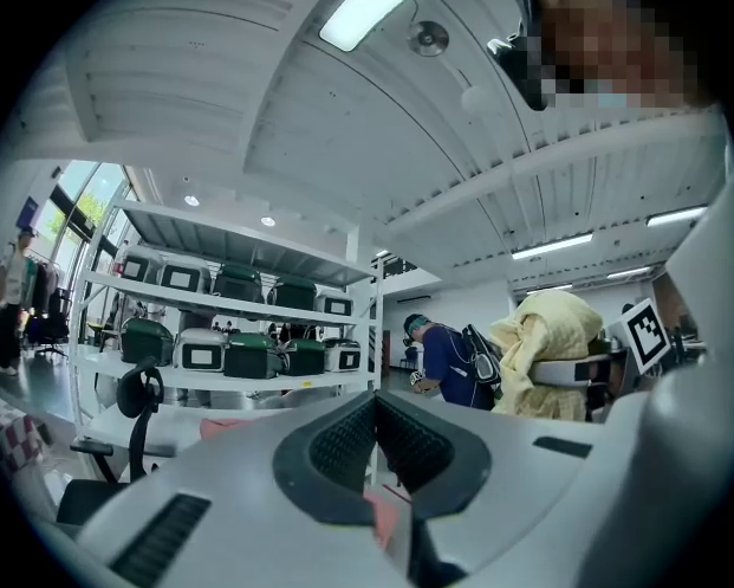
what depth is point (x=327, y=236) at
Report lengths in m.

4.06

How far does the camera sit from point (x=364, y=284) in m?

1.97

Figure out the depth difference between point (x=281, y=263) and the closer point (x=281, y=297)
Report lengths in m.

0.25

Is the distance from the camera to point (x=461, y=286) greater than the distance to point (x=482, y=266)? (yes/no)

Yes.

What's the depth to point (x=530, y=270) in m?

3.15

